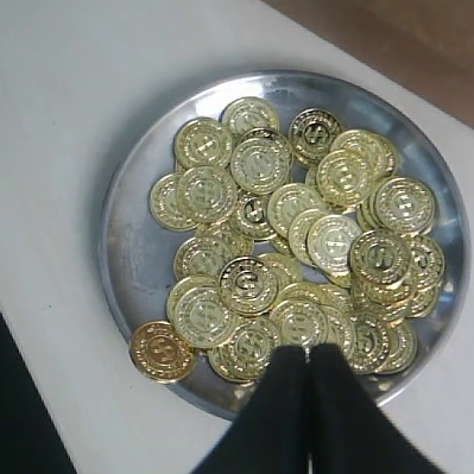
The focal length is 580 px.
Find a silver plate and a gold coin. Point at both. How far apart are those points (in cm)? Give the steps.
Silver plate: at (137, 248), depth ≈ 32.1 cm
Gold coin: at (160, 355), depth ≈ 29.7 cm
Gap across the image ≈ 5.6 cm
Depth gap = 32.1 - 29.7 = 2.4 cm
Distance = √(gap across the image² + depth gap²) = √(5.6² + 2.4²) = 6.1 cm
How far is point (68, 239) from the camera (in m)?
0.323
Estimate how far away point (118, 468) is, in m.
0.291
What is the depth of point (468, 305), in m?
0.333
